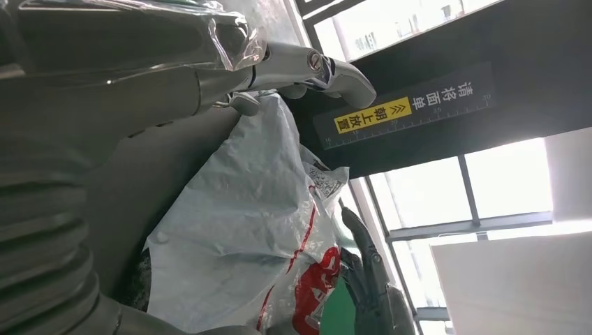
### From where this photo was taken, how far away is pixel (179, 303)?
[A] 115mm
[B] 229mm
B

### How far is pixel (246, 292) from me, looking through this camera?
[A] 249mm
[B] 509mm
A

